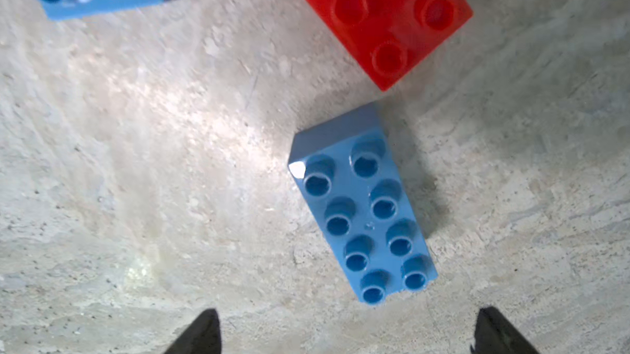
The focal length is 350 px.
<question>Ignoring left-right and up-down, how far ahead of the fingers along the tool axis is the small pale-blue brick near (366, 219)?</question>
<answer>approx. 30 millimeters</answer>
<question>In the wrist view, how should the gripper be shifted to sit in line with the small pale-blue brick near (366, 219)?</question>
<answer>7 millimeters to the right / 10 millimeters up</answer>
